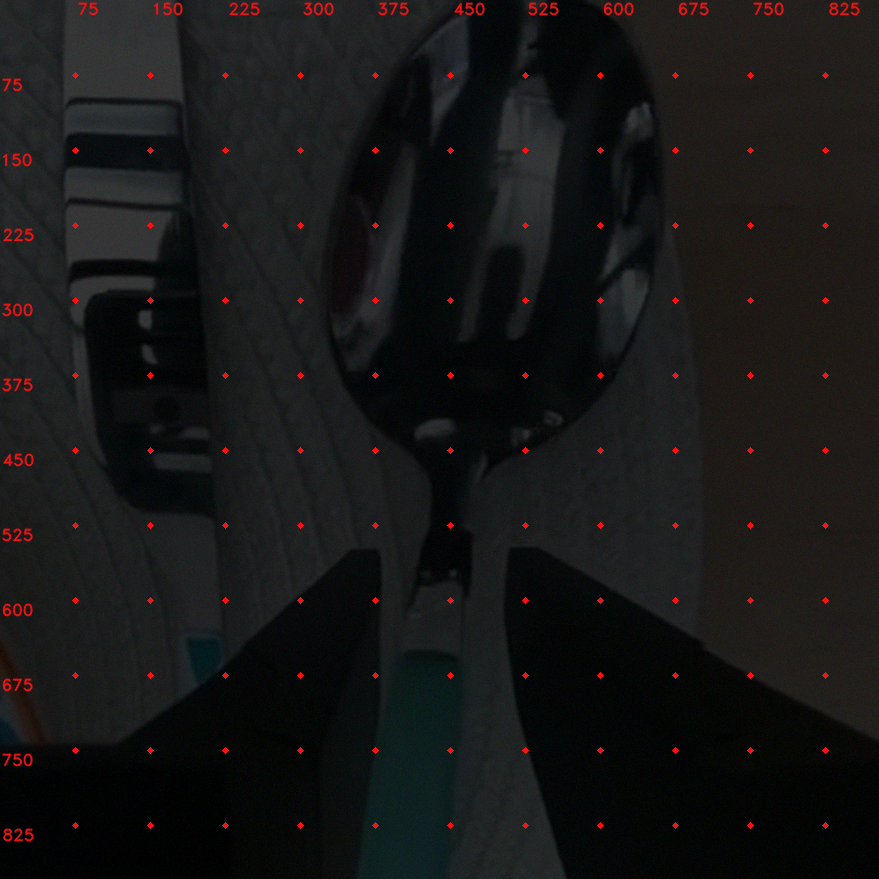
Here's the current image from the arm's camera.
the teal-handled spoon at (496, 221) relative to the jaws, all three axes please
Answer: right: 0.005 metres, up: 0.048 metres, back: 0.002 metres
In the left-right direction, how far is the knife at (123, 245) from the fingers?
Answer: left: 0.041 metres
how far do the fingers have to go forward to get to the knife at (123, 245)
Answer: 0.005 metres
